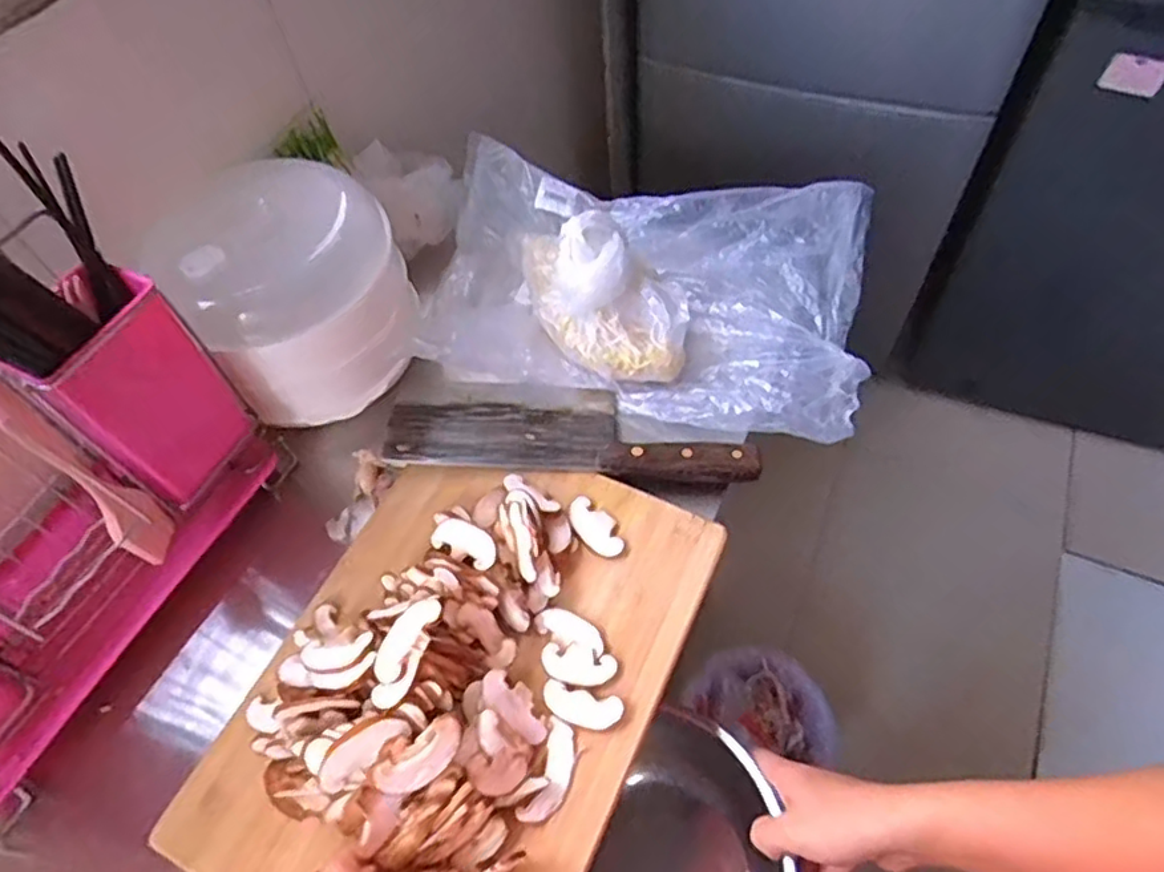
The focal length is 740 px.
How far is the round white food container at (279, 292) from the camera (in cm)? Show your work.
Edge pixels: (214, 178), (385, 394)
True size parallel to the image plane ≈ 23.0 cm
Size in the image = √((385 - 214)² + (394 - 178)²) = 275 px
Distance = focal length · true size / size in the image = 740 · 23.0 / 275 = 61.9 cm
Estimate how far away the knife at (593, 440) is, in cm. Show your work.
Edge pixels: (388, 425), (761, 457)
True size parallel to the image plane ≈ 31.2 cm
Size in the image = √((761 - 388)² + (457 - 425)²) = 374 px
Distance = focal length · true size / size in the image = 740 · 31.2 / 374 = 61.7 cm
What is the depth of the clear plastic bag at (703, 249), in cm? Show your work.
Edge pixels: (421, 316), (871, 372)
True size parallel to the image plane ≈ 40.7 cm
Size in the image = √((871 - 421)² + (372 - 316)²) = 453 px
Distance = focal length · true size / size in the image = 740 · 40.7 / 453 = 66.5 cm
